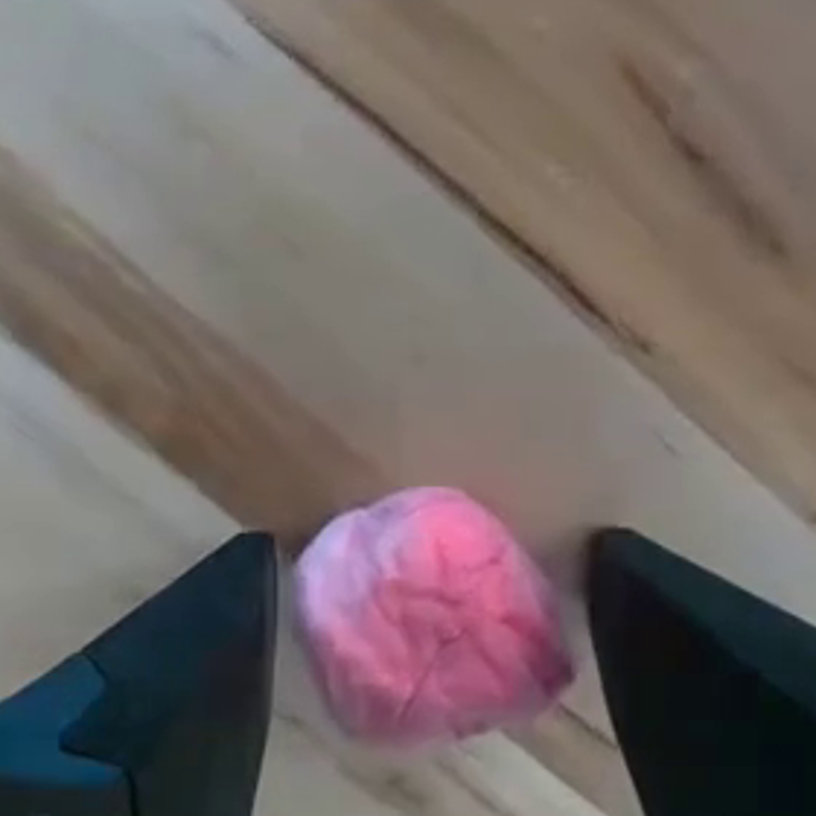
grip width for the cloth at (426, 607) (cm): 2.6
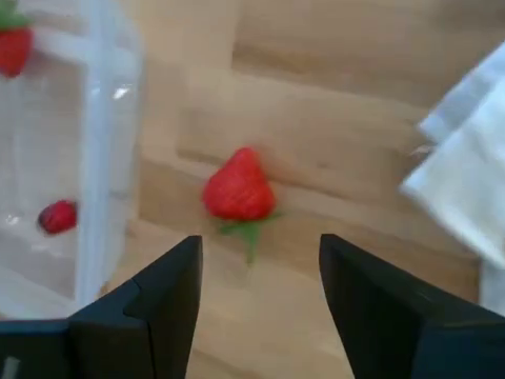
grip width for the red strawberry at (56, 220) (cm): 2.3
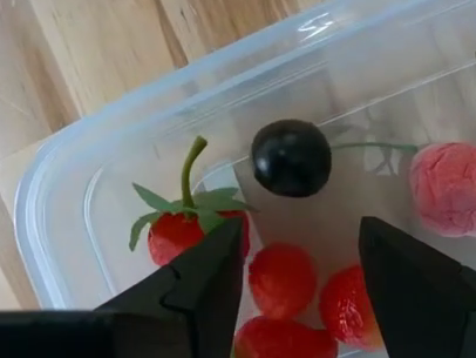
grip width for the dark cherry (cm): 2.6
